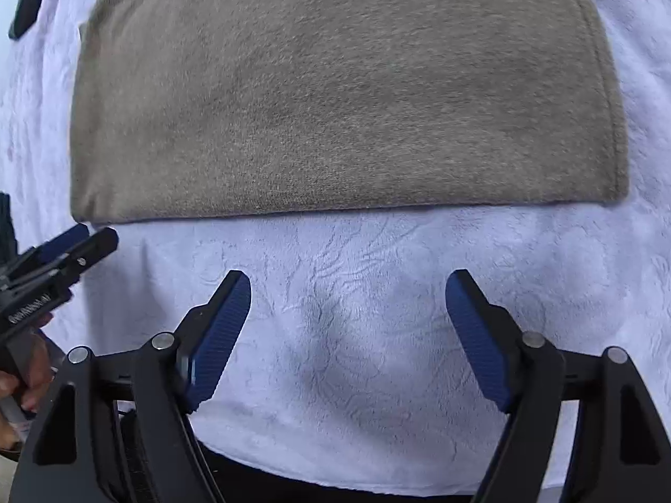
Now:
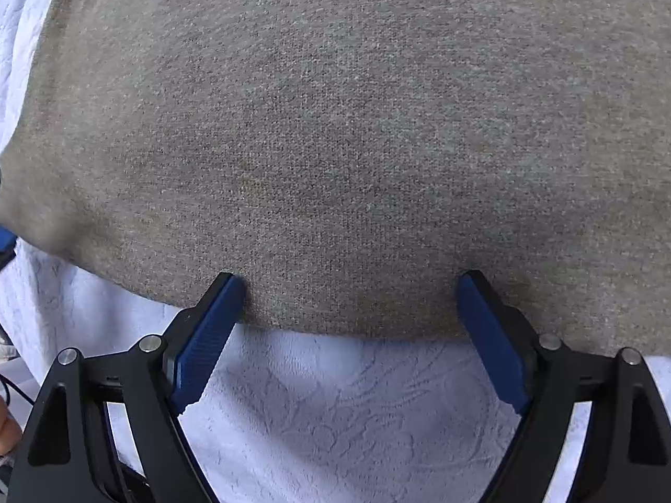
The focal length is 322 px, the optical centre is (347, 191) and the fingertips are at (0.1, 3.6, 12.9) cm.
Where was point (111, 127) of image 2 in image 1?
[151, 106]
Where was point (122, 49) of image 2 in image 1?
[153, 56]
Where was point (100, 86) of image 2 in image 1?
[139, 84]
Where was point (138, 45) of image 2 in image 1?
[165, 51]
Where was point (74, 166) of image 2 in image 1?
[124, 144]
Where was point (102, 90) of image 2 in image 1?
[141, 86]
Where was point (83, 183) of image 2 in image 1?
[131, 153]
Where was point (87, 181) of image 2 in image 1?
[134, 151]
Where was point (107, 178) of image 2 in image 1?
[149, 143]
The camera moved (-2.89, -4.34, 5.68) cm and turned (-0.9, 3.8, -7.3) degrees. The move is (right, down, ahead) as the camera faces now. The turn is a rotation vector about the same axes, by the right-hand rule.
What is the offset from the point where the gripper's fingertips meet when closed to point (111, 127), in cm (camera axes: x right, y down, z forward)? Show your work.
In image 1: (151, 106)
Lens distortion: too large to triangulate
Depth by eye ≈ 13.9 cm
Right of the camera ≈ -13.0 cm
Down from the camera ≈ -3.5 cm
From the fingertips = (right, down, depth) - fingertips = (-13.0, -3.5, 13.9) - (0.1, 3.6, 12.9) = (-13.1, -7.1, 1.0) cm
Is that point where the fingertips would close? no
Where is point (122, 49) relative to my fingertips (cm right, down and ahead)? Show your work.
In image 1: (153, 56)
Lens distortion: too large to triangulate
Depth by eye ≈ 14.0 cm
Right of the camera ≈ -13.1 cm
Down from the camera ≈ -8.3 cm
From the fingertips = (right, down, depth) - fingertips = (-13.1, -8.3, 14.0) - (0.1, 3.6, 12.9) = (-13.2, -11.9, 1.1) cm
Is that point where the fingertips would close? no
